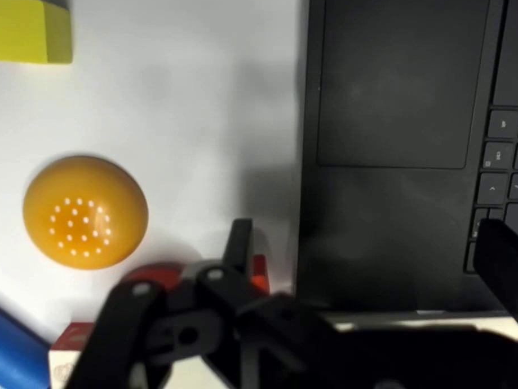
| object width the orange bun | 0.07 m. |
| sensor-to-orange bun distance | 0.23 m. |
